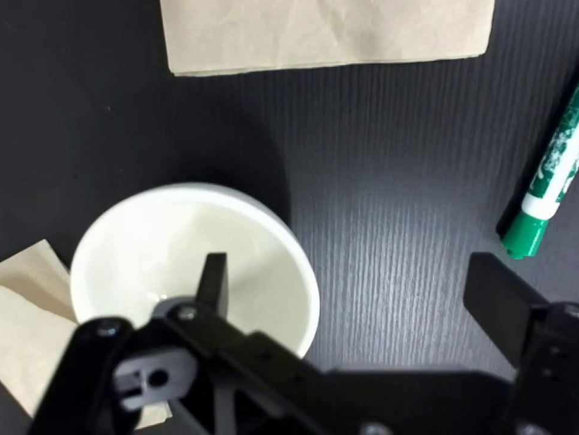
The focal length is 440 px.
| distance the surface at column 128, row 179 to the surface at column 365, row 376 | 0.21 m. |
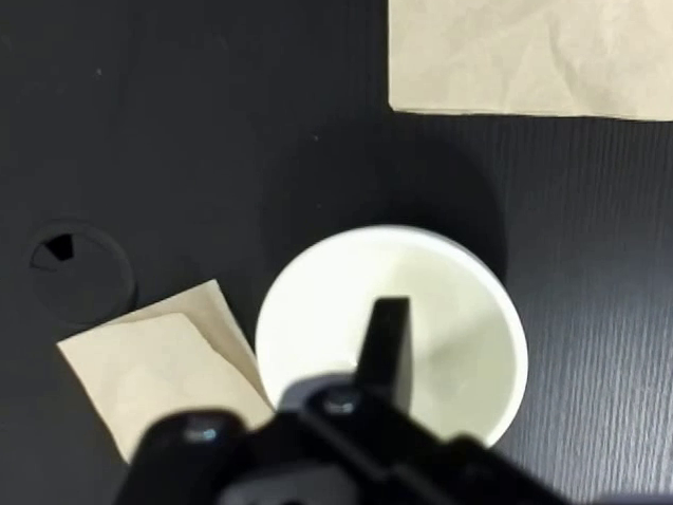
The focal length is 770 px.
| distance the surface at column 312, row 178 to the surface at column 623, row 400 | 0.21 m. |
